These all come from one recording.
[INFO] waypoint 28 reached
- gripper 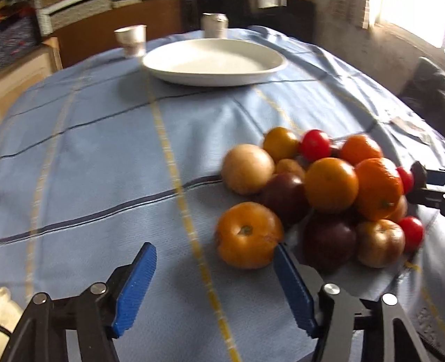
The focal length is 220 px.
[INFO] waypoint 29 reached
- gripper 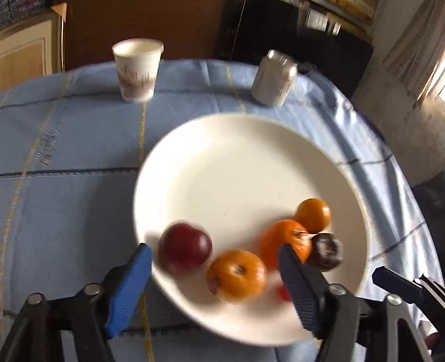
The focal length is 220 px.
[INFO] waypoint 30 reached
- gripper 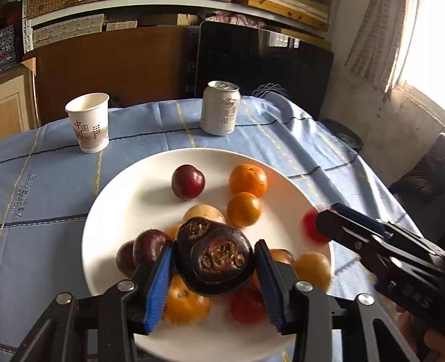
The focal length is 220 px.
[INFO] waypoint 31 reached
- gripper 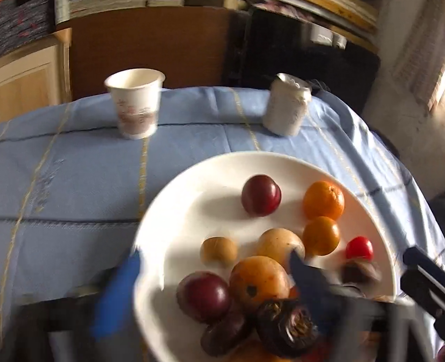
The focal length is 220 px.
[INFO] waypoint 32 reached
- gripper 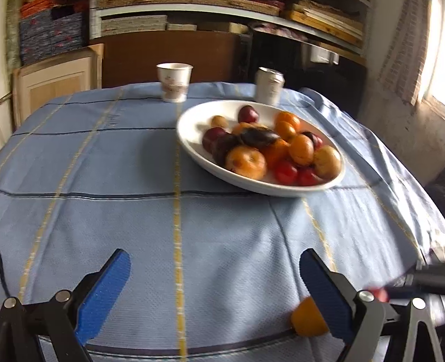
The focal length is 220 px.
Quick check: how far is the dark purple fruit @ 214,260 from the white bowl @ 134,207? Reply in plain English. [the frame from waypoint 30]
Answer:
Straight-line distance, the dark purple fruit @ 214,260 to the white bowl @ 134,207: 6.2 inches.
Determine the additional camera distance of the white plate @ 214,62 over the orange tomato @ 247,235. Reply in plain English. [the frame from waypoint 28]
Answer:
The white plate @ 214,62 is farther from the camera than the orange tomato @ 247,235 by 10.4 inches.
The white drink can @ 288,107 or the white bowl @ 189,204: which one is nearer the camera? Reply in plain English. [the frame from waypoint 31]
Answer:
From the camera's viewpoint, the closer of the white drink can @ 288,107 and the white bowl @ 189,204 is the white bowl.
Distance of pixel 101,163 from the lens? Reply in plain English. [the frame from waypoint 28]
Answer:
Pixel 101,163 has a depth from the camera of 8.0 inches.
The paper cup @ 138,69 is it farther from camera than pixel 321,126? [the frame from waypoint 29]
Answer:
No.
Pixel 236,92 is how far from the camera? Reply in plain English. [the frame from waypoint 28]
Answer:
Pixel 236,92 sits 11.8 inches from the camera.
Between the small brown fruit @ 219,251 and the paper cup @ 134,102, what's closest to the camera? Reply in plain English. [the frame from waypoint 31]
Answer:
Checking the small brown fruit @ 219,251 against the paper cup @ 134,102, the one with less depth is the small brown fruit.
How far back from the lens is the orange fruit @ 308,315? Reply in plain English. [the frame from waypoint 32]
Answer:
From where the picture was taken, the orange fruit @ 308,315 is about 4.9 inches away.
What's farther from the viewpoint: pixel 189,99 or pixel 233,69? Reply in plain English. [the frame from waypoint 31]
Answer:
Given pixel 189,99 and pixel 233,69, the farther one from the lens is pixel 233,69.
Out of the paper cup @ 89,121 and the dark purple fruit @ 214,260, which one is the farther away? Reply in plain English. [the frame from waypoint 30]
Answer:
Between the dark purple fruit @ 214,260 and the paper cup @ 89,121, the one that lies farther from the camera is the paper cup.
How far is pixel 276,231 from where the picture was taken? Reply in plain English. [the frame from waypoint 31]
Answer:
The distance between the lens and pixel 276,231 is 6.9 inches.
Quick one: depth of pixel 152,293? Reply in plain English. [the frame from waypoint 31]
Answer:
From where the picture was taken, pixel 152,293 is about 5.2 inches away.
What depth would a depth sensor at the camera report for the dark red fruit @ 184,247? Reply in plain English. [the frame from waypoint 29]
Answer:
The camera's distance to the dark red fruit @ 184,247 comes out to 5.6 inches.
